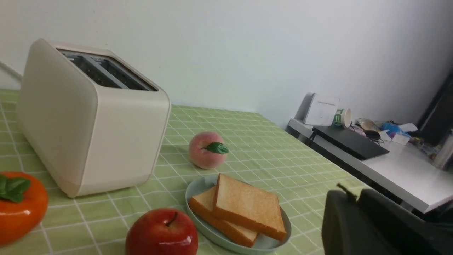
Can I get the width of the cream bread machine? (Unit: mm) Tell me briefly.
Something like 237 millimetres.
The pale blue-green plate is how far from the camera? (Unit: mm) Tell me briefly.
I'd say 556 millimetres.
